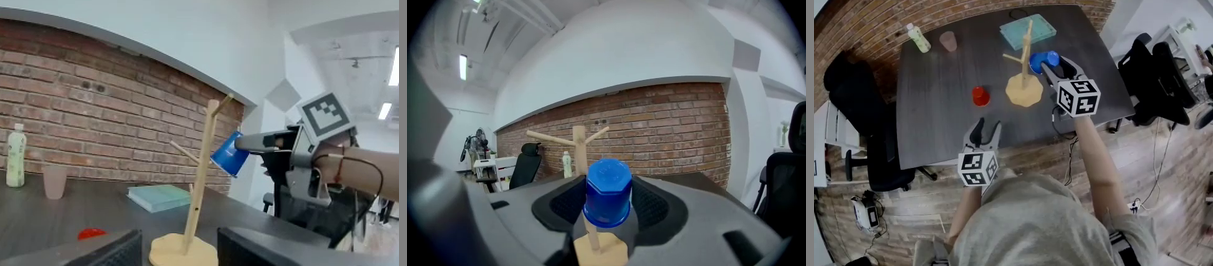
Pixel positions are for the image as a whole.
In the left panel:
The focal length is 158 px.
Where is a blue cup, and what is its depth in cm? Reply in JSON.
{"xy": [228, 153], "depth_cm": 28.9}
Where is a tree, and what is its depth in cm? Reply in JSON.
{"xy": [197, 193], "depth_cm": 30.4}
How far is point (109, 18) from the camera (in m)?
0.55
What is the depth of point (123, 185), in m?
0.74
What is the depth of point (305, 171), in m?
0.19
